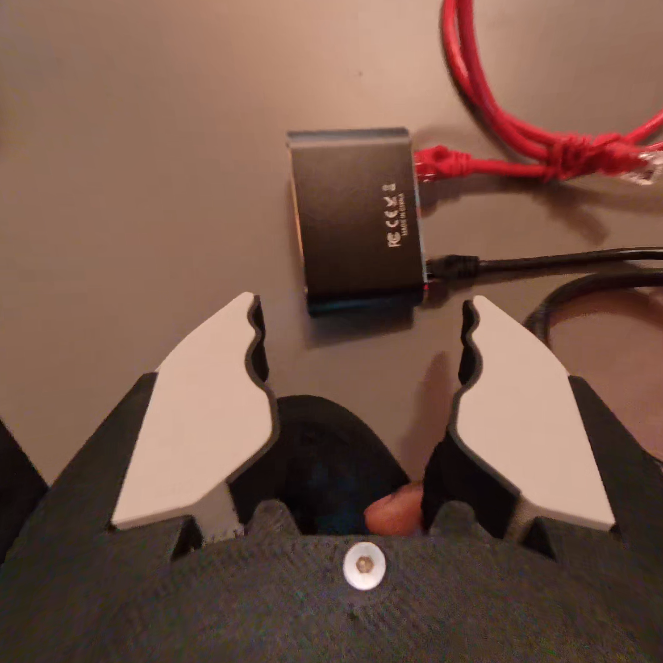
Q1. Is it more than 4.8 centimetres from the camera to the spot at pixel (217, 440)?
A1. Yes.

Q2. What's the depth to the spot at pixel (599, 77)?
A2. Approx. 16.1 centimetres.

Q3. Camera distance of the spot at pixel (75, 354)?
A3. Approx. 17.7 centimetres.

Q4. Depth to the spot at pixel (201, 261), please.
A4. Approx. 17.3 centimetres.

